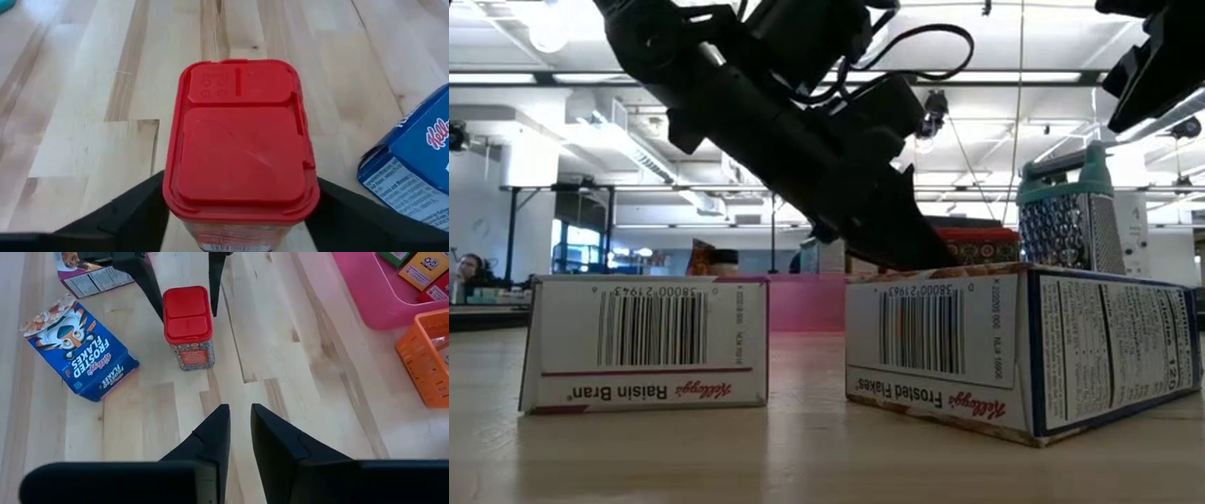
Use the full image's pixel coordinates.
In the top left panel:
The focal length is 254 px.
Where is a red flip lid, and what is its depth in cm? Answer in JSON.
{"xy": [237, 142], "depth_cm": 8.0}
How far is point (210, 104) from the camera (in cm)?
9.0
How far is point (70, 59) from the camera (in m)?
0.23
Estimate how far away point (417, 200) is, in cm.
12.6
